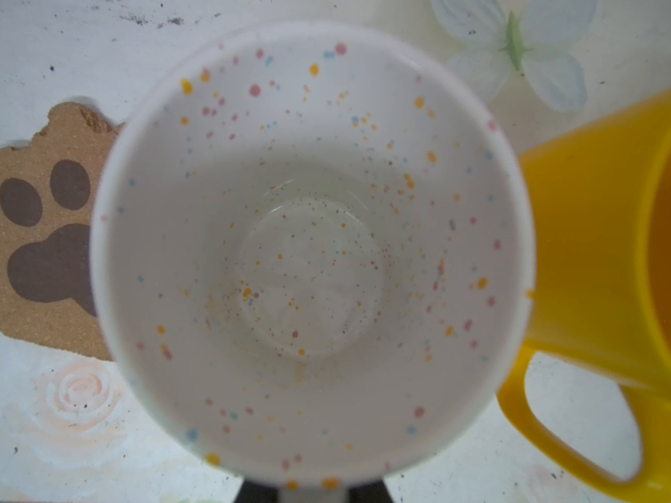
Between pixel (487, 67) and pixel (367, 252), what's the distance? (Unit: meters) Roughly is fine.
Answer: About 0.13 meters.
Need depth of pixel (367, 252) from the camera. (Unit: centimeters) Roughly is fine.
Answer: About 14 centimeters.
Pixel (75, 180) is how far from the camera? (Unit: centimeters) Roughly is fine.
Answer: About 14 centimeters.
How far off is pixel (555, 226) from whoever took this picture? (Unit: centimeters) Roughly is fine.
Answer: About 8 centimeters.
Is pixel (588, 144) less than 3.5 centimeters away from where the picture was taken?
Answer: No.
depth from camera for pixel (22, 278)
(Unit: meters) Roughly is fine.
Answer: About 0.13 meters.
